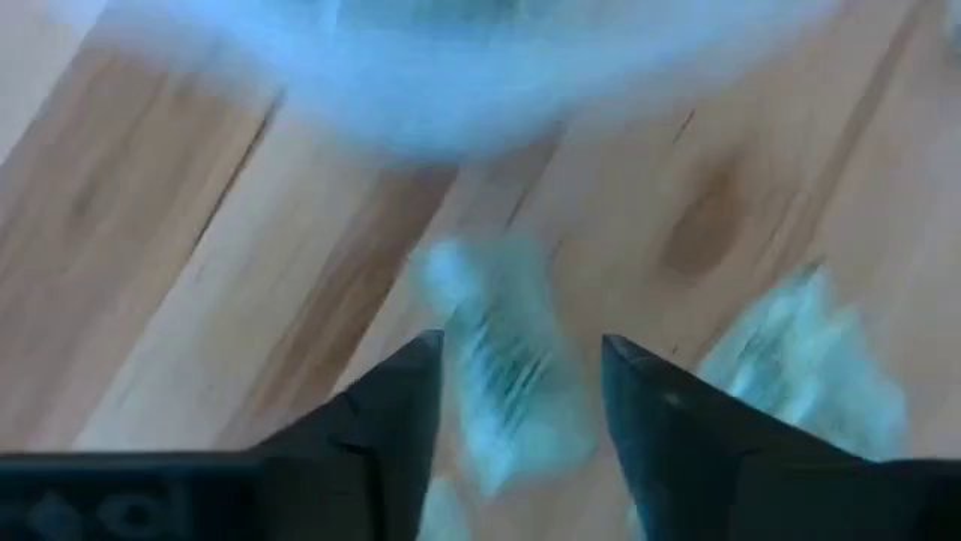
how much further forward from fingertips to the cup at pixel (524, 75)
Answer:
about 0.038 m
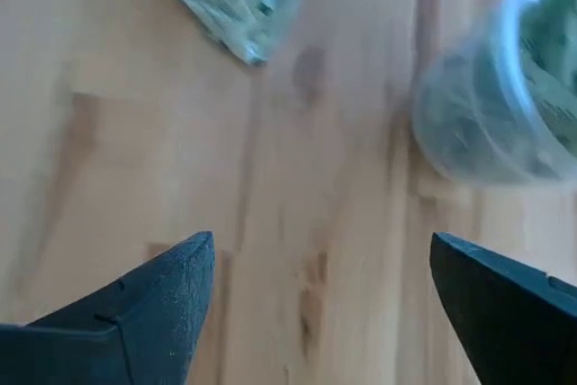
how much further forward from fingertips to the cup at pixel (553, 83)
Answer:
about 0.073 m
